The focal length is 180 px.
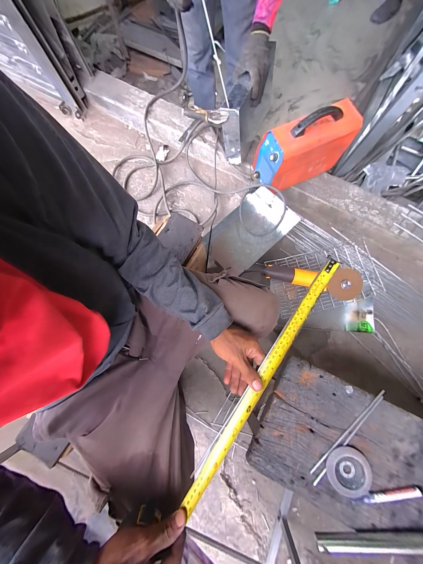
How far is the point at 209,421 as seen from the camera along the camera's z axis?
743 mm

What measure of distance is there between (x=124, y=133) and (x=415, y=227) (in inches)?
58.98

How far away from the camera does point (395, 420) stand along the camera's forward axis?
36.8 centimetres

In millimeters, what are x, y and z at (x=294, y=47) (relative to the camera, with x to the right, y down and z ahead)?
(711, -1997, 1517)

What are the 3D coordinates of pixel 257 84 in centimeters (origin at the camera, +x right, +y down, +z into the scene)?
(16.2, -69.5, 62.7)

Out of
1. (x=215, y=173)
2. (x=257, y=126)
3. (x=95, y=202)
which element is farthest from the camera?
(x=257, y=126)

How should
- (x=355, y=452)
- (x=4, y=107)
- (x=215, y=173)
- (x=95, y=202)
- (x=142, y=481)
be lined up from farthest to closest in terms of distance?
(x=215, y=173) → (x=355, y=452) → (x=142, y=481) → (x=95, y=202) → (x=4, y=107)

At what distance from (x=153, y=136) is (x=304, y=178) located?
82.5cm

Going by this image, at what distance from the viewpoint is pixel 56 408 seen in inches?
13.52

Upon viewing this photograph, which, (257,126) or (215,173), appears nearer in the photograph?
(215,173)

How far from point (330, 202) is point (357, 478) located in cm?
88.6

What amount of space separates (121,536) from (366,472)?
44.1 cm

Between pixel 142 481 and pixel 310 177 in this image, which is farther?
pixel 310 177

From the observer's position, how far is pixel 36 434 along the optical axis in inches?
12.81

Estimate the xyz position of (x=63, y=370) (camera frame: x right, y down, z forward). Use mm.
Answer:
(-165, 100, 199)

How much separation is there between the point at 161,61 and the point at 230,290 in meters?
2.06

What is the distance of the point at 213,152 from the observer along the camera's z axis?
0.87 metres

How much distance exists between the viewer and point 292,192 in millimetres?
847

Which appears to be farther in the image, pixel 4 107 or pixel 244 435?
pixel 244 435

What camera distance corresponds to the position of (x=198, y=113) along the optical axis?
0.69 metres

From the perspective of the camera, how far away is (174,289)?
1.050 ft

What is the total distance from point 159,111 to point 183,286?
1.07 m

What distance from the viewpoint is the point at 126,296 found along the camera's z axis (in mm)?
354
